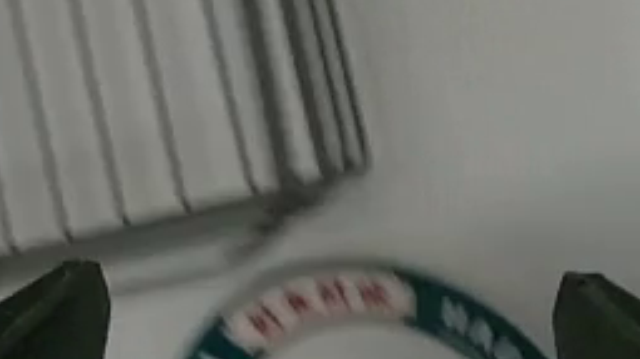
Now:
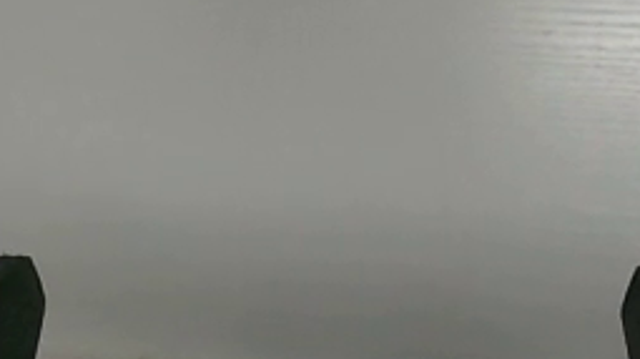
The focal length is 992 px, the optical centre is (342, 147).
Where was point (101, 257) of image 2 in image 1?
out of view
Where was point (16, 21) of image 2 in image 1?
out of view
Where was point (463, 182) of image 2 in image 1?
out of view
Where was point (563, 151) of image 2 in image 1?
out of view
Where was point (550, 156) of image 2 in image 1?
out of view
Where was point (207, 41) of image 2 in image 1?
out of view
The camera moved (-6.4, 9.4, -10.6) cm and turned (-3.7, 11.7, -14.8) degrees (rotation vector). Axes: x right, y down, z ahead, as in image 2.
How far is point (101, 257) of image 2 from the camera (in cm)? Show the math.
Same point in image 1: out of view, so can't triangulate
Depth by eye: about 48.3 cm
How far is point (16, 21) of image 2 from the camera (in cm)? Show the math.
Same point in image 1: out of view, so can't triangulate
Depth by eye: about 49.3 cm
